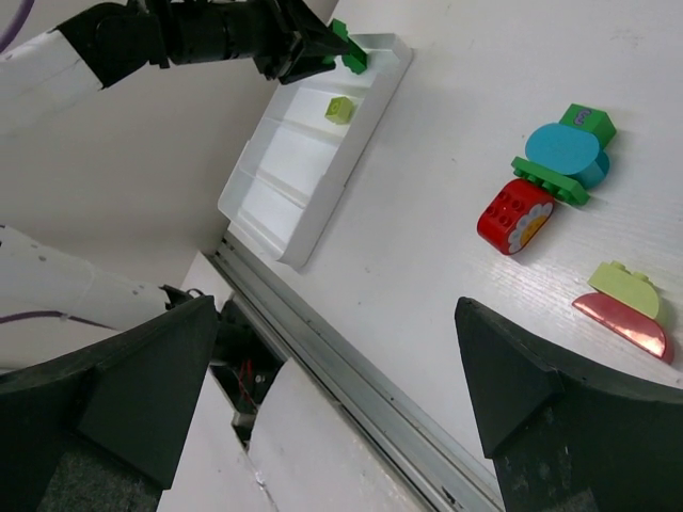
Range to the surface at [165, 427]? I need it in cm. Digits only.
11.0
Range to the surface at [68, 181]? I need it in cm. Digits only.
68.1
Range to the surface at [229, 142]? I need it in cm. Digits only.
80.7
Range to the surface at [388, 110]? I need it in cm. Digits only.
56.3
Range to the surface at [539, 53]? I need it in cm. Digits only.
42.2
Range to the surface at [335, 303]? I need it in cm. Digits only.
52.4
